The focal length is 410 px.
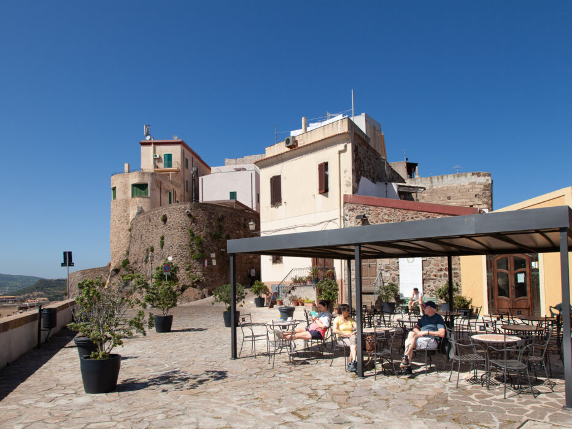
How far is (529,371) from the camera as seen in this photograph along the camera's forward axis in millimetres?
6474

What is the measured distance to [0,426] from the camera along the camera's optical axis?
467cm

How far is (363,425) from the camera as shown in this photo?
14.7ft

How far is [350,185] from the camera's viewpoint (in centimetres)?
1810

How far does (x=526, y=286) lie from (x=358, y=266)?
8.75 meters

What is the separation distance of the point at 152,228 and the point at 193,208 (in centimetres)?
399

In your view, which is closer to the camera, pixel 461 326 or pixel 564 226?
pixel 564 226

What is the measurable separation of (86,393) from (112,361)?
60 centimetres

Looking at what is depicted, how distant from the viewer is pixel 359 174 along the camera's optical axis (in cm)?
1900

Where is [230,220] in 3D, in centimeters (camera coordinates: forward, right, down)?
(3115, -425, 42)

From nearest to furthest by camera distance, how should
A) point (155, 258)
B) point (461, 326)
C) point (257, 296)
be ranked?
point (461, 326) → point (257, 296) → point (155, 258)

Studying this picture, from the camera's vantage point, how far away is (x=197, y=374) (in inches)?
270

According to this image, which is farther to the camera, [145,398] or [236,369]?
[236,369]

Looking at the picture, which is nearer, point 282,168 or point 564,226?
point 564,226

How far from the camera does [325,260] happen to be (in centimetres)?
1867

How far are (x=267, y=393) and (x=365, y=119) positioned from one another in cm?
1971

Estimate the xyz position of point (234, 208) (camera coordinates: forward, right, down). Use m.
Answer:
(32.07, -4.09, -0.44)

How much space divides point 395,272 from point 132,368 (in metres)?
11.0

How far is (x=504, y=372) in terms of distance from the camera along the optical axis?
5330 mm

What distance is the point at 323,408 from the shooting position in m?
5.04

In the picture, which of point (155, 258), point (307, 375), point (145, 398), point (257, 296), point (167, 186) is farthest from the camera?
point (167, 186)

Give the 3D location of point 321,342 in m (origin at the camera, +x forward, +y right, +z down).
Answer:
(9.19, 0.80, 2.90)

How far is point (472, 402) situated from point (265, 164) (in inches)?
714
